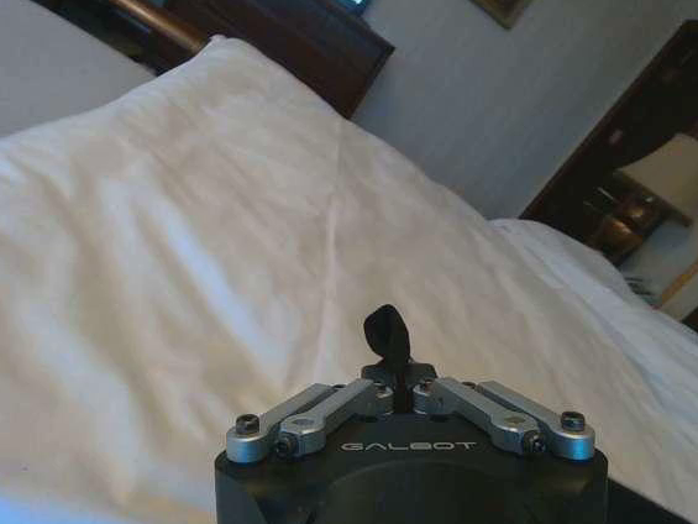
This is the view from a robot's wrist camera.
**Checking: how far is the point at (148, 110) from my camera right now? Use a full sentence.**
The point at (148, 110) is at a depth of 24 in.

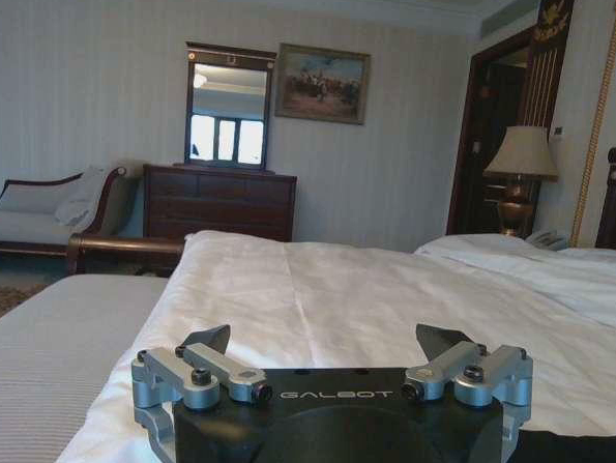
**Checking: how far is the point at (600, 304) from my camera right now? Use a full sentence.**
The point at (600, 304) is at a depth of 41 in.

